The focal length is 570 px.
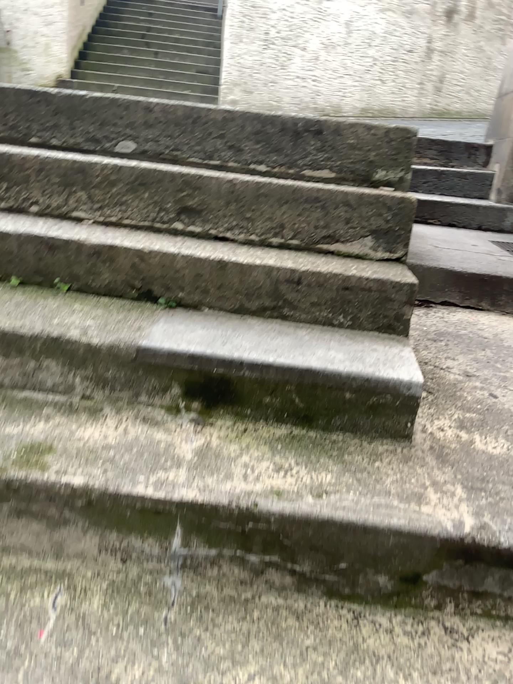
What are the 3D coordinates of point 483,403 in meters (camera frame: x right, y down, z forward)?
(0.58, 0.18, 1.45)

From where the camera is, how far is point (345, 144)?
1.77 metres

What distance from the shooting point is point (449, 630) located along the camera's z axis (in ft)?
3.21

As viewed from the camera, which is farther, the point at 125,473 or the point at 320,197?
the point at 320,197

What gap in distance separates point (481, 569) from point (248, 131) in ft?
4.60

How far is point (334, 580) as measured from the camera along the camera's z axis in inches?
40.1

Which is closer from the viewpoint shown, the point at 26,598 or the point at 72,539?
the point at 26,598

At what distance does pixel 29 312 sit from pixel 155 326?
0.29 meters

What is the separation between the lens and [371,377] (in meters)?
1.18

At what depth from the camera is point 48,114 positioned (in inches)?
73.8

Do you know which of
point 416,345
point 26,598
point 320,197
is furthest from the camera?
point 416,345

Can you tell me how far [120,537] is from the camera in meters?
1.02

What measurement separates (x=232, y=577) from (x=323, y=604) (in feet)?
0.55

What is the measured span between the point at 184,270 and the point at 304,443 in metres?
0.54

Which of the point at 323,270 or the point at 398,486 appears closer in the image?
the point at 398,486

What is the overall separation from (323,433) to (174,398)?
33cm

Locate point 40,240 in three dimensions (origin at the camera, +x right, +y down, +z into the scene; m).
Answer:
(-0.56, -0.25, 1.49)

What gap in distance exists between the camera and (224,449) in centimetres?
114

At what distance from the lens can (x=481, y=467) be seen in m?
1.17

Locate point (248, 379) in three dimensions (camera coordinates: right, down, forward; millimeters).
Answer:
(-15, 96, 1212)

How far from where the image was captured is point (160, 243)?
1.50 meters

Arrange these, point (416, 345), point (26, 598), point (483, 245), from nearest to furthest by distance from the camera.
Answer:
point (26, 598), point (416, 345), point (483, 245)

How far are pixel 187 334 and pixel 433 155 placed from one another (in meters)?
3.15
